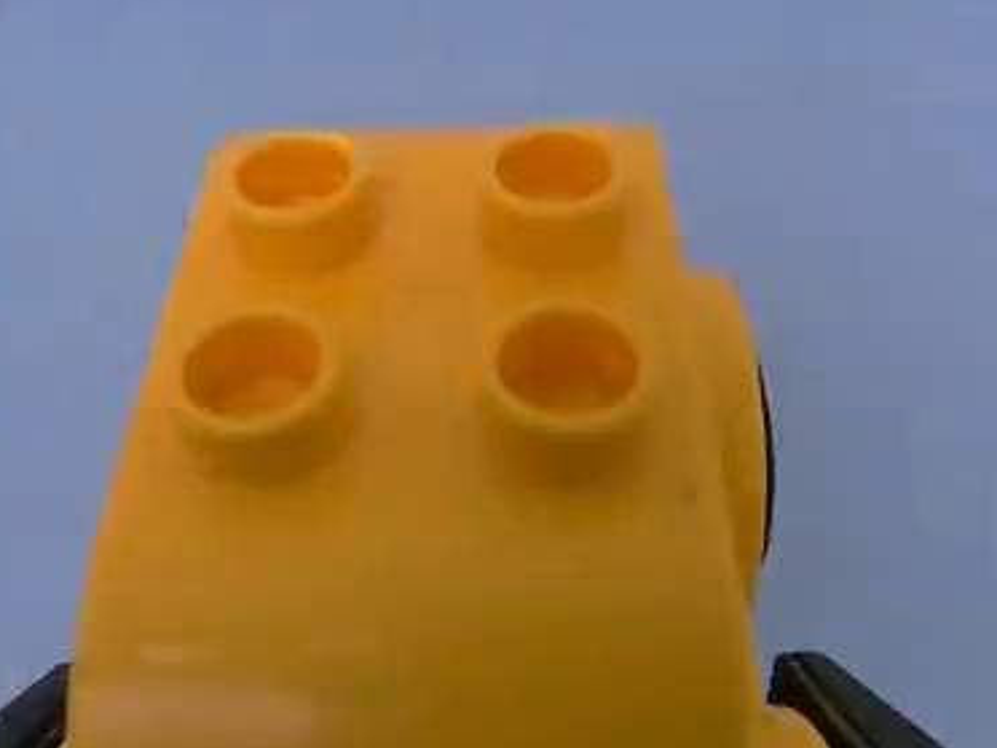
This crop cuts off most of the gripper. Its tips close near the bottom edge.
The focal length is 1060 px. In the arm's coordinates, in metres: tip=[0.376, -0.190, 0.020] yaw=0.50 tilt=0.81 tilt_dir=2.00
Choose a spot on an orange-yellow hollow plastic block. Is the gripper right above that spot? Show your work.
Orange-yellow hollow plastic block: pixel (419, 676)
Going straight down, the gripper lands at: (450, 719)
Error right in the image ≈ -0.004 m
Error up in the image ≈ 0.002 m
Image right, in the arm's axes = (cos(yaw), sin(yaw)) = (cos(0.50), sin(0.50)) = (0.878, 0.479)
Image up, in the arm's axes = (-sin(yaw), cos(yaw)) = (-0.479, 0.878)
Move = error right * image right + error up * image up = -0.004 * (0.878, 0.479) + 0.002 * (-0.479, 0.878) = (-0.004, 0.000) m
Goal = tip + move = (0.376, -0.190) + (-0.004, 0.000) = (0.372, -0.190) m
Distance to move = sqrt((-0.004)^2 + 0.000^2) = 0.004 m
Lined up (within 0.02 m)? 0.004 < 0.02, so yes
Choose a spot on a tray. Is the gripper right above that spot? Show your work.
Tray: pixel (966, 81)
Going straight down, the gripper lands at: (450, 719)
Error right in the image ≈ 0.097 m
Error up in the image ≈ 0.107 m
Image right, in the arm's axes = (cos(yaw), sin(yaw)) = (cos(0.50), sin(0.50)) = (0.878, 0.479)
Image up, in the arm's axes = (-sin(yaw), cos(yaw)) = (-0.479, 0.878)
Move = error right * image right + error up * image up = 0.097 * (0.878, 0.479) + 0.107 * (-0.479, 0.878) = (0.034, 0.140) m
Goal = tip + move = (0.376, -0.190) + (0.034, 0.140) = (0.410, -0.050) m
Distance to move = sqrt(0.034^2 + 0.140^2) = 0.144 m
Lined up (within 0.02 m)? 0.144 >= 0.02, so no
